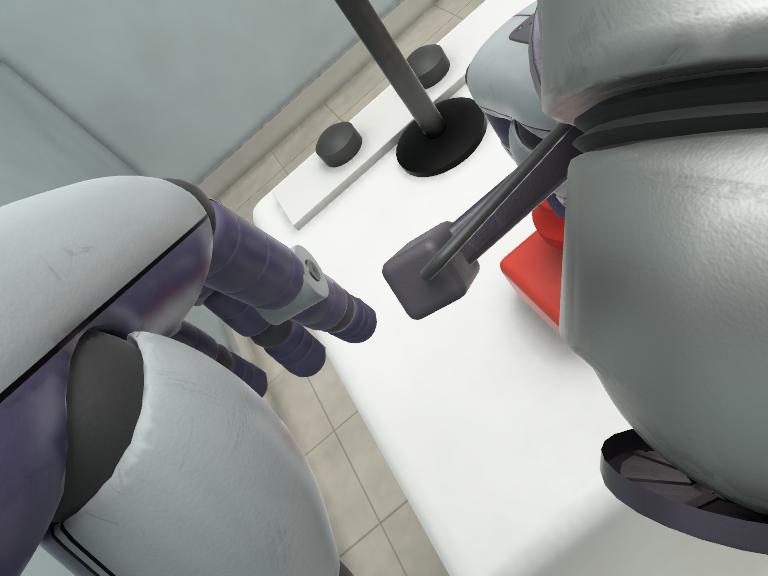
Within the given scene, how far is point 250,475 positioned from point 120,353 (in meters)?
0.023

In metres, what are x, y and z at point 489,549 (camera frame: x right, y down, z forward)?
(0.073, 0.182, 0.440)

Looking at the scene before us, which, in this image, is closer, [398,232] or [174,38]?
[398,232]

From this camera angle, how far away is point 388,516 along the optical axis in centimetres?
146.0

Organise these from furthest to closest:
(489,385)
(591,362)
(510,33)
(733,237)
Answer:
(489,385) > (510,33) > (591,362) > (733,237)

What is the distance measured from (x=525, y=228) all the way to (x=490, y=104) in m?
0.328

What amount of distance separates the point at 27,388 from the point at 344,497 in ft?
5.147

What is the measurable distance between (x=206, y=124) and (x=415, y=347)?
218.3 centimetres

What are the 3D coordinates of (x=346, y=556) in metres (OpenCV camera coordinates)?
(-0.087, 0.622, 1.462)

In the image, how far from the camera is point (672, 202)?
8.2cm

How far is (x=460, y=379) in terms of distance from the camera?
0.527 metres

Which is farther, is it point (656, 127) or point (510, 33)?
point (510, 33)

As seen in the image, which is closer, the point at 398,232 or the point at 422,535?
the point at 398,232

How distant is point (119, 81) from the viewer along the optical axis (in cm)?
228.2

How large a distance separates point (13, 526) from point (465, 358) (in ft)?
1.599

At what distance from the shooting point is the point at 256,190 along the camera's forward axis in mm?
2543

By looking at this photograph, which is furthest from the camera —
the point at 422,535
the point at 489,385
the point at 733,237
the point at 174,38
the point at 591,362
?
the point at 174,38

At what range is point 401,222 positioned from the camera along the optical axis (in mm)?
670

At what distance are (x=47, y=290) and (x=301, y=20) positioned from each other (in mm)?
2585

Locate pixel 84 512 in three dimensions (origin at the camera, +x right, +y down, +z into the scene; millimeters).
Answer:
(-35, 26, 74)

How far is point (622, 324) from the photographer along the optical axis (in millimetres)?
88

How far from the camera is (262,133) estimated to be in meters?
2.595

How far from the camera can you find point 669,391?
0.274ft
